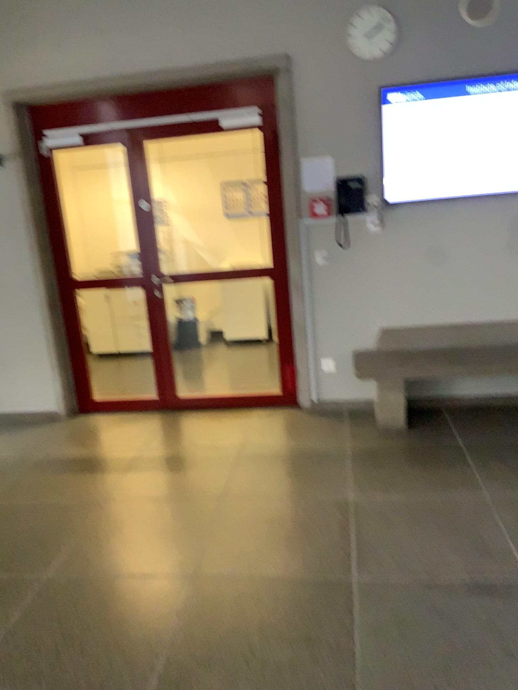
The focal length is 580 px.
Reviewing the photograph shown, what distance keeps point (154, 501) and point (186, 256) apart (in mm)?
1976

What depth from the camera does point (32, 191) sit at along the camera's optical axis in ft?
14.1

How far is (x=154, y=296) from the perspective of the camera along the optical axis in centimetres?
442

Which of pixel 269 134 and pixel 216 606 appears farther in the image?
pixel 269 134

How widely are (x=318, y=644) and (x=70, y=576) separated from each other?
3.88 ft

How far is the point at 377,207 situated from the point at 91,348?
2.59 m

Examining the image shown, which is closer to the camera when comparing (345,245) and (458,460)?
(458,460)

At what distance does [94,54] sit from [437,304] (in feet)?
9.69

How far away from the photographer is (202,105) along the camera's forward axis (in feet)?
13.1

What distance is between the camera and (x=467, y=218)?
12.8ft

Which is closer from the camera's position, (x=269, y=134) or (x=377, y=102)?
(x=377, y=102)

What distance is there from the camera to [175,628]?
2207 millimetres

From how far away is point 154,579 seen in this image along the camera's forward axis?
8.30 feet

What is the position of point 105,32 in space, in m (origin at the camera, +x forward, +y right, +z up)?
(3.95, -1.05, 2.10)

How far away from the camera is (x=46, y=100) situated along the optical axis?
13.6ft

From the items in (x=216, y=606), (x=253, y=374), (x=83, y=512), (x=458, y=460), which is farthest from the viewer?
(x=253, y=374)

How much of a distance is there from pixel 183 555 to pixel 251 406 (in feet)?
6.28

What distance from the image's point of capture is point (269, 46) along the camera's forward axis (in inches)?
150

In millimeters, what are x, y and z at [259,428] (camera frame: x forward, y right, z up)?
(4156, 8, -659)

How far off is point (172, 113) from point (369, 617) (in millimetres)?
3383

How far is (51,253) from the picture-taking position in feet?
14.4

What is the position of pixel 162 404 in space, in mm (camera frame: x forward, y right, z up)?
(4551, -759, -529)

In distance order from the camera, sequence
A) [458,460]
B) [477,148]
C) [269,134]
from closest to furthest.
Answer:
[458,460], [477,148], [269,134]
